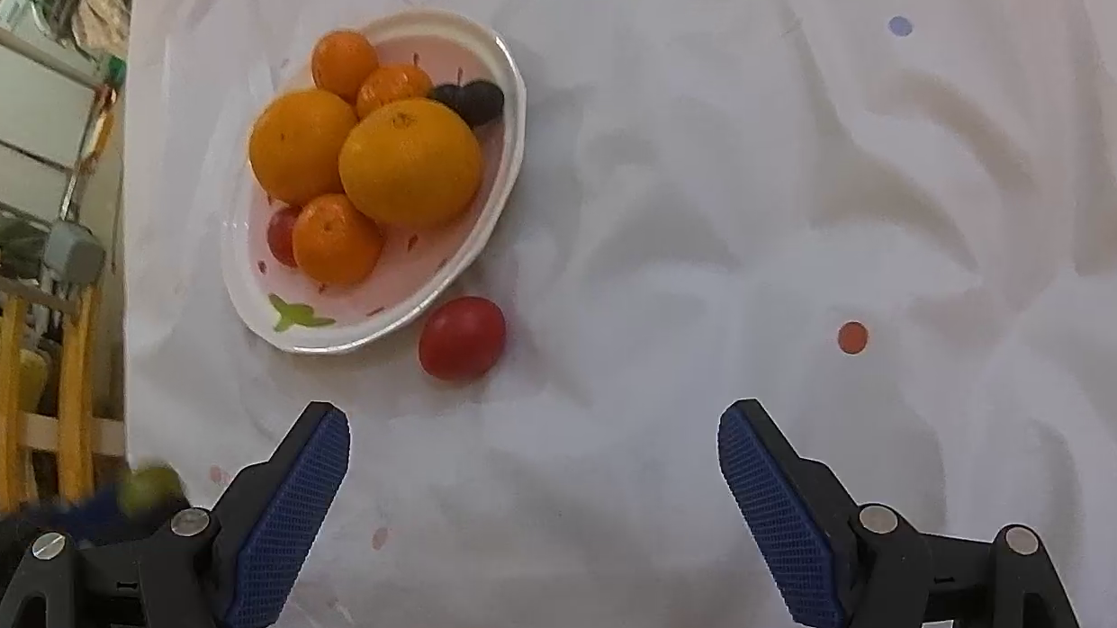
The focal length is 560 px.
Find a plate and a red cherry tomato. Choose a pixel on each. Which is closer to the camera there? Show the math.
Plate: at (297, 314), depth: about 26.3 cm
Red cherry tomato: at (463, 338), depth: about 21.4 cm
Compare the depths: 21.4 < 26.3
Answer: red cherry tomato
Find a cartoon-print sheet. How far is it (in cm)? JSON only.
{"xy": [897, 131], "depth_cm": 17.0}
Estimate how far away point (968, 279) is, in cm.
14.5
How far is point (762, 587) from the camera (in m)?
0.140
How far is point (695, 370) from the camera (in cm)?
18.2
